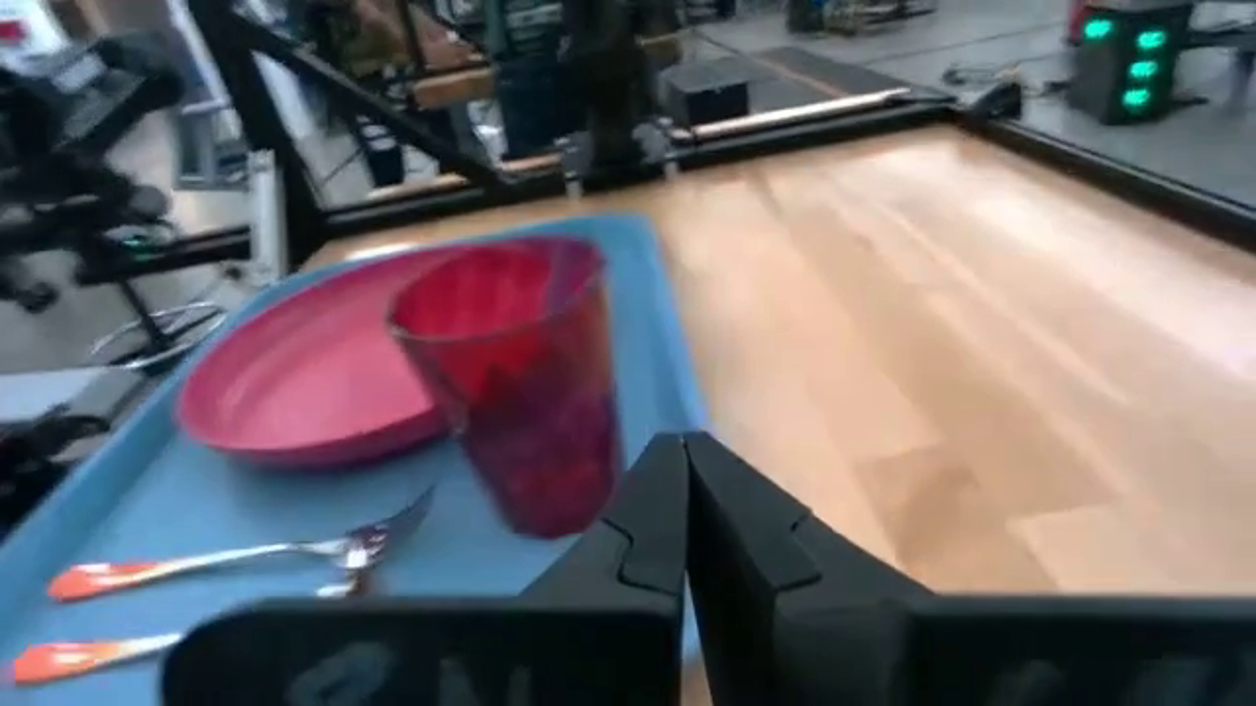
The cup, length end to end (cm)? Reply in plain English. That's around 13.2 centimeters.
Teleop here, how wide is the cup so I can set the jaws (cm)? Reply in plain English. My estimate is 7.2 centimeters.
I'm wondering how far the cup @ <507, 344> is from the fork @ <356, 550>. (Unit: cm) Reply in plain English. approx 15.9 centimeters
